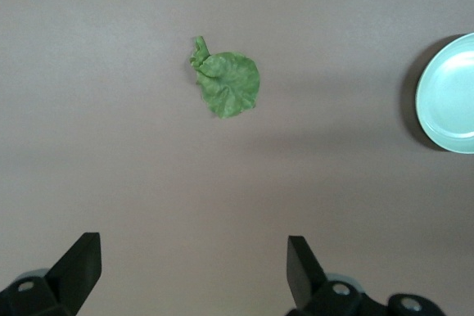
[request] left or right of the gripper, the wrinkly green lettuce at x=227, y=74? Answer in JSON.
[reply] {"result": "right"}
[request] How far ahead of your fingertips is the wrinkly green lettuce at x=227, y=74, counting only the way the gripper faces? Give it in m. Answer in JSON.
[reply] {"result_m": 0.358}
